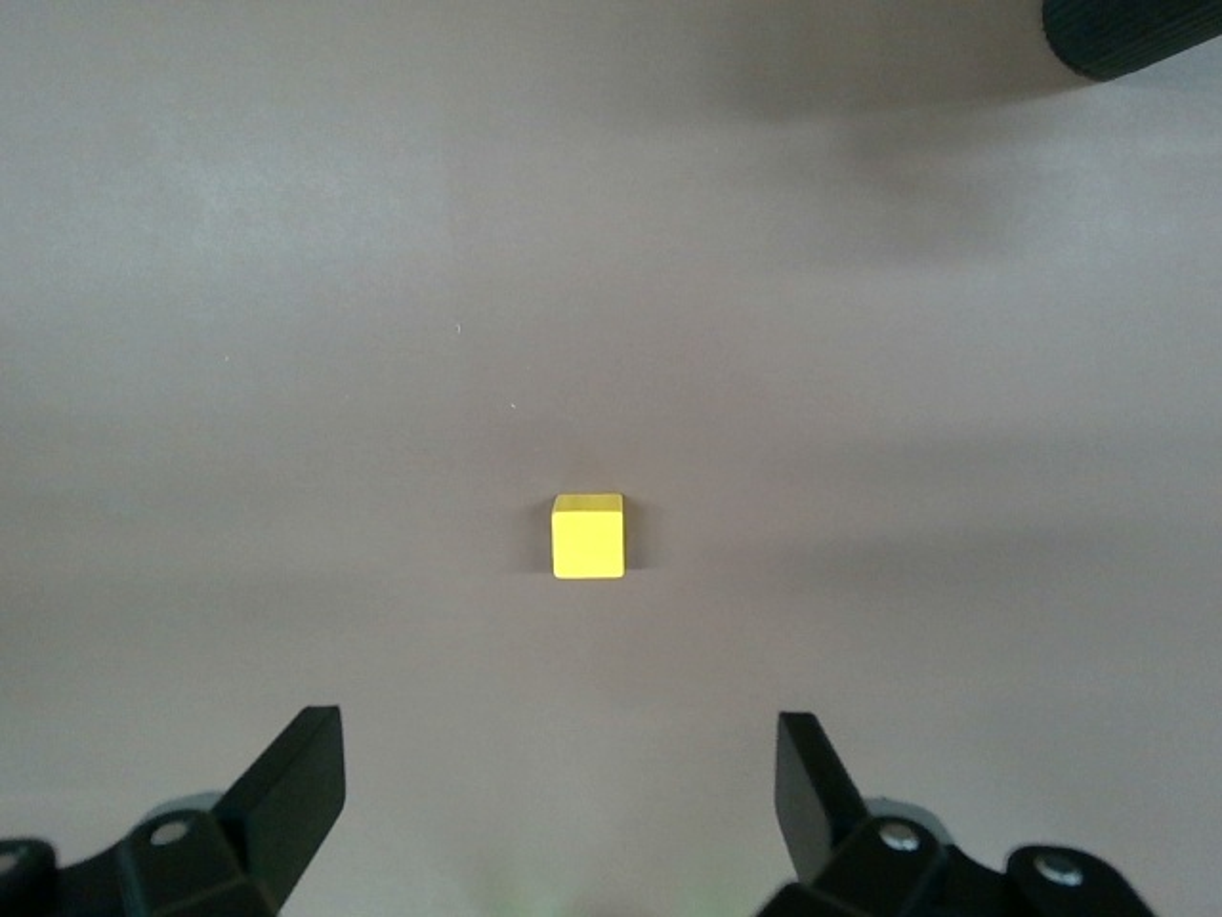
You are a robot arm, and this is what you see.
- If the black ribbed cylinder @ (1104, 39) were turned to face the yellow block @ (587, 520), would it be facing to the left or right in the photo?
- left
- Ranking the objects by how close they appear to the image's bottom edge, closest first, does the black ribbed cylinder @ (1104, 39) rank above the yellow block @ (587, 520)?
- no
- Which side of the yellow block @ (587, 520), right or left in the image, would need padding to protect it from a sideways knock against the black ribbed cylinder @ (1104, 39)?
- right
